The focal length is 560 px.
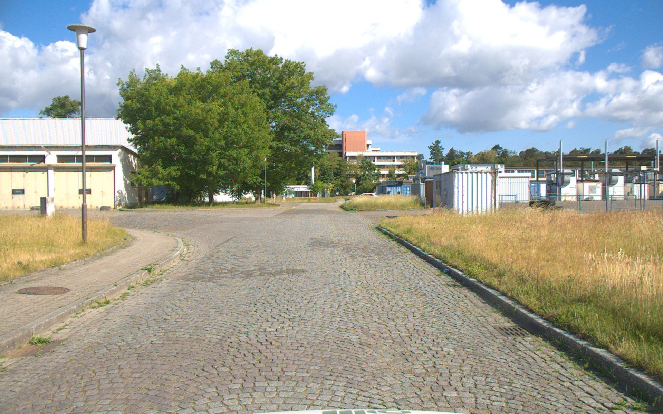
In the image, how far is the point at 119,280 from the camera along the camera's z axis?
9.90m

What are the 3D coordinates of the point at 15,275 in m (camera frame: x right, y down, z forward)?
(-5.44, 1.16, 9.44)

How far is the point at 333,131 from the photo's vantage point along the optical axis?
223ft

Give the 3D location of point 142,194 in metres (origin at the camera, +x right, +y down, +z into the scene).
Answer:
(-20.04, -0.87, 57.31)

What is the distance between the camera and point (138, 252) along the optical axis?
1411 centimetres

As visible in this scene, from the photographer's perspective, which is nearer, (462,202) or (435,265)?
(435,265)

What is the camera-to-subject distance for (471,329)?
6801 mm

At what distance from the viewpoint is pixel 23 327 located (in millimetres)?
6657

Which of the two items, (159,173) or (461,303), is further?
(159,173)

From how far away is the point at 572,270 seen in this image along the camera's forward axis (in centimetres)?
801

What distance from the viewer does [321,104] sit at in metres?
66.7

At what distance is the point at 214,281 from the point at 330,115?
188ft

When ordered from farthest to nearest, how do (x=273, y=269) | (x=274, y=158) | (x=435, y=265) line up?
(x=274, y=158)
(x=435, y=265)
(x=273, y=269)

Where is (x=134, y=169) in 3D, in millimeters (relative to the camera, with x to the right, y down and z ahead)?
(-19975, -3233, 54872)

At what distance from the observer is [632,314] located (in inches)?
235

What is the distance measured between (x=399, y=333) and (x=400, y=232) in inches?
536

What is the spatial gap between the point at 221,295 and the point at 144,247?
7796mm

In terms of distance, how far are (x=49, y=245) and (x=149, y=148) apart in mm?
39653

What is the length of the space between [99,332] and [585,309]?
5.66 metres

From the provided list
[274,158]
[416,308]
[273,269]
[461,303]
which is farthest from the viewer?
[274,158]

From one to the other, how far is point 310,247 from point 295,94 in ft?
179

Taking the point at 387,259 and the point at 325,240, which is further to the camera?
the point at 325,240

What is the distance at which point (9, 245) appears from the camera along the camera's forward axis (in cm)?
1240
